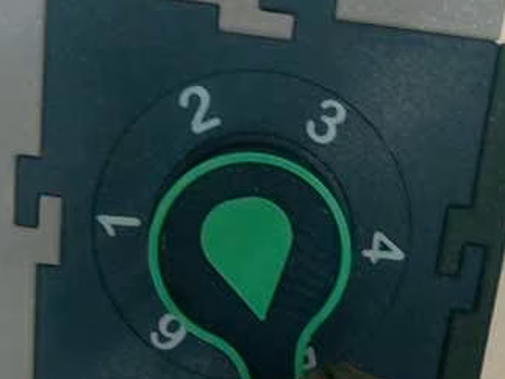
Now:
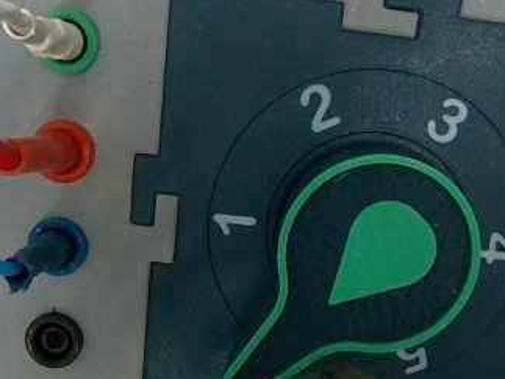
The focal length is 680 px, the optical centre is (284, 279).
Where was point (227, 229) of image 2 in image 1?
[111, 230]
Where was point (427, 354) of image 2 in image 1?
[315, 353]
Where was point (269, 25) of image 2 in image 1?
[146, 27]
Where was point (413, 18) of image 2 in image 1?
[289, 20]
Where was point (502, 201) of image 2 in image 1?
[383, 200]
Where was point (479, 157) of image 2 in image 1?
[359, 157]
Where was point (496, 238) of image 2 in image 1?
[379, 238]
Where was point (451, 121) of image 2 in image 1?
[329, 122]
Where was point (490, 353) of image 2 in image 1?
[378, 351]
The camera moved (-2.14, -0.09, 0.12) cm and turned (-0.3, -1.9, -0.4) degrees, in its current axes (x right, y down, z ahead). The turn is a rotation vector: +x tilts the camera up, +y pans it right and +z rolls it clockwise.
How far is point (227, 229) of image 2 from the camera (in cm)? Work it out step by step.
Match in image 1: (111, 230)
Lens distortion: small
Without the rotation = (111, 230) rotated by (0.3, 1.9, 0.4) degrees = (135, 226)
Parallax in x = 135 − 227 = -92 px
Pixels from centre = 135 − 284 = -149 px
Depth = (focal length × move right − pixels from centre × move ahead) / parallax = (680 × (-2.14) − (-149) × 0.12) / (-92) = (-1455.2 − (-17.88)) / (-92) = -1437.32 / (-92) = 15.6 cm
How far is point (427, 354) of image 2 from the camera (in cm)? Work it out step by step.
Match in image 1: (315, 353)
Lens distortion: small
Without the rotation = (315, 353) rotated by (0.3, 1.9, 0.4) degrees = (337, 350)
Parallax in x = 337 − 427 = -90 px
Pixels from centre = 337 − 284 = 53 px
Depth = (focal length × move right − pixels from centre × move ahead) / parallax = (680 × (-2.14) − 53 × 0.12) / (-90) = (-1455.2 − 6.36) / (-90) = -1461.56 / (-90) = 16.2 cm
